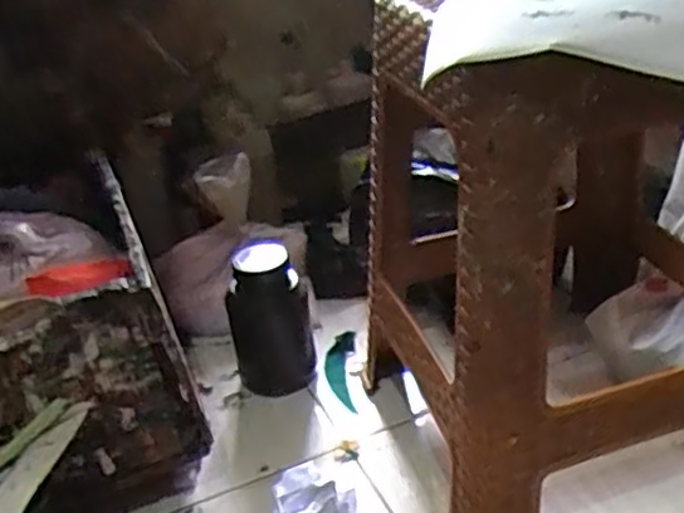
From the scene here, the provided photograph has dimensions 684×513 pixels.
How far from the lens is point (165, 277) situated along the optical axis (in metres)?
1.14

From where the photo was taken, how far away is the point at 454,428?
679 mm

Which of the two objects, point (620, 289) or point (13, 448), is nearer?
point (13, 448)

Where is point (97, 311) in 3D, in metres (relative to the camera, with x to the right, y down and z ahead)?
(-0.216, 0.048, 0.710)

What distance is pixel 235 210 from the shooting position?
3.952ft

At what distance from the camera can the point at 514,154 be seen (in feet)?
1.78

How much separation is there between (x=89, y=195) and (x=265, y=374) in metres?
0.30

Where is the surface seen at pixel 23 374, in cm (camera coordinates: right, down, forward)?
(-28.2, 10.4, 71.6)

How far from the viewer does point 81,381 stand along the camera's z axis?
29.02 inches

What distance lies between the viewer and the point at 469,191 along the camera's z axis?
0.58 m

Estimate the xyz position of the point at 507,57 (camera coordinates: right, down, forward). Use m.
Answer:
(0.107, -0.129, 0.504)

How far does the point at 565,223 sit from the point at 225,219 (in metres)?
0.52

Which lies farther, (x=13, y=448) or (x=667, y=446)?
(x=667, y=446)

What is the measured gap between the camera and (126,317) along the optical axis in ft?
2.34

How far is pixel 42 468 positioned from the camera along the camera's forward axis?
65.3cm

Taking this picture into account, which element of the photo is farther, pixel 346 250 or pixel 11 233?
pixel 346 250

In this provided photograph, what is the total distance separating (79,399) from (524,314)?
416 mm

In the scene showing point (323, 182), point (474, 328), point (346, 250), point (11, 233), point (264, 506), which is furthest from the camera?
point (323, 182)

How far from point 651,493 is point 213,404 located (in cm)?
51.2

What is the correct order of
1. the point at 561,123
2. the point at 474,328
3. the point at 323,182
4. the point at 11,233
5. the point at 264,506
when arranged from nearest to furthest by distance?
the point at 561,123
the point at 474,328
the point at 264,506
the point at 11,233
the point at 323,182

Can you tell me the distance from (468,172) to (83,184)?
0.59 metres

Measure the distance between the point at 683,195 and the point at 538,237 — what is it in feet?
1.26

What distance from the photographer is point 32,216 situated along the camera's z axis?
3.170 ft
